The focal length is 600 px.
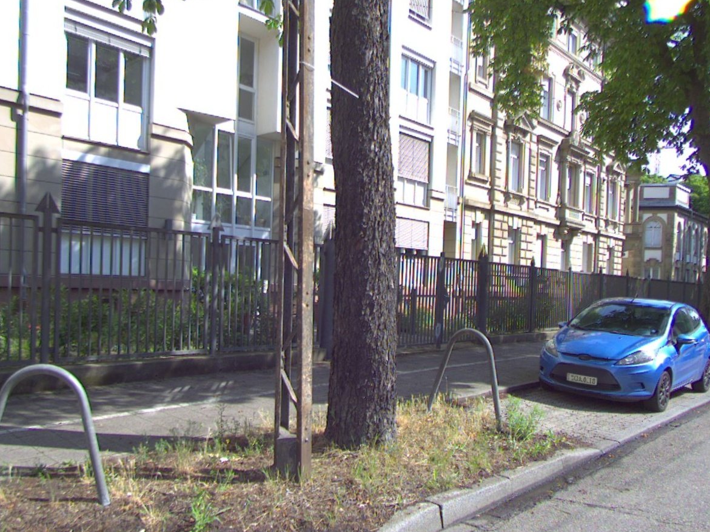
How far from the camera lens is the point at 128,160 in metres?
13.9

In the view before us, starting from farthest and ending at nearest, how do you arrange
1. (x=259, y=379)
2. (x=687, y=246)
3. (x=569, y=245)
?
(x=687, y=246)
(x=569, y=245)
(x=259, y=379)

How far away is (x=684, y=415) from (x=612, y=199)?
3277cm

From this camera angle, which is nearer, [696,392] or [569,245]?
[696,392]

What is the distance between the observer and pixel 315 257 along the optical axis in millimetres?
4189

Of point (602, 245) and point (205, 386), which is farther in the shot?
point (602, 245)

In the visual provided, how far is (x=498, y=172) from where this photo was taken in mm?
26968

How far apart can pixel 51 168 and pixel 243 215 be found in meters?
8.03

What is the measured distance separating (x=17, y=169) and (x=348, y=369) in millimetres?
10316

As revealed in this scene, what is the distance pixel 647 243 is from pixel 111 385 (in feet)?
160

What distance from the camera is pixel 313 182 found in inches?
164

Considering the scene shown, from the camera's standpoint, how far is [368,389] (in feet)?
25.5

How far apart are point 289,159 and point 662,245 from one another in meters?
50.2

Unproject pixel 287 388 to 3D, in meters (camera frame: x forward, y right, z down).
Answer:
(7.66, -0.88, 1.53)

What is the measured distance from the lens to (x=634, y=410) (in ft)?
27.4

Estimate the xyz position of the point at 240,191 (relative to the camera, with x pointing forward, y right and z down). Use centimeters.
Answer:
(1716, -331, -205)

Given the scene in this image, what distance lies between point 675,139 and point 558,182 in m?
18.9

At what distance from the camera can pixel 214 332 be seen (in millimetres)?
8725

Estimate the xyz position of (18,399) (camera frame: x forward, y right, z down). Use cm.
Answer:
(628, -371, 141)

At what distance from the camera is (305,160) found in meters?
4.09

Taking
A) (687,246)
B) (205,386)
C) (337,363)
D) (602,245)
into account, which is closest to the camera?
(337,363)

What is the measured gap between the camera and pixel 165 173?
48.1 feet

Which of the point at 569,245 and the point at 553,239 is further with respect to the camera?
the point at 569,245
